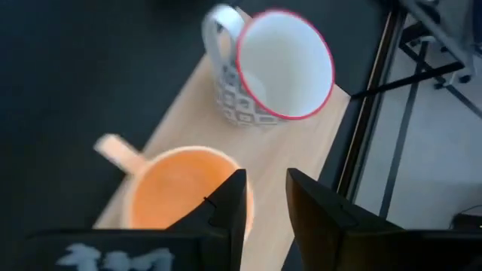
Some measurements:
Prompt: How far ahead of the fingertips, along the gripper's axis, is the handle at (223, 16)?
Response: ~3.6 inches.

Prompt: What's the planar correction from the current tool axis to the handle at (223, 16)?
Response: 1.0 inches left and 2.9 inches up.

